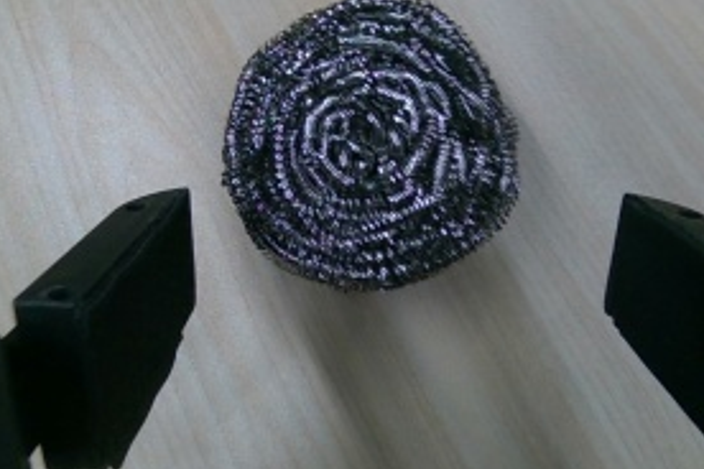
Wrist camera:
Any idea how wide the scrubber near (371,172) is? If something is missing from the image, reply "not visible". Answer: 2.1 inches
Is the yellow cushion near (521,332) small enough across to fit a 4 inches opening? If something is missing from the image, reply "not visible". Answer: not visible
